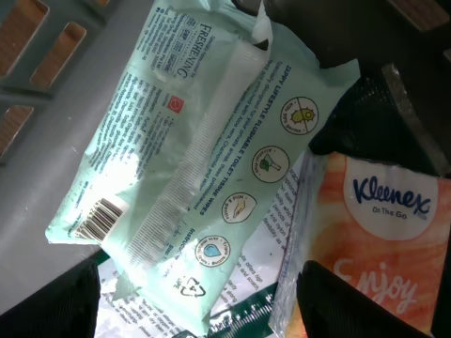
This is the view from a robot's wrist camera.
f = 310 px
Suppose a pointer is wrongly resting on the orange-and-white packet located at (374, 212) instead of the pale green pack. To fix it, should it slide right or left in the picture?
left
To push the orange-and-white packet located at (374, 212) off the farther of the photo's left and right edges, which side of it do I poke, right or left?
right
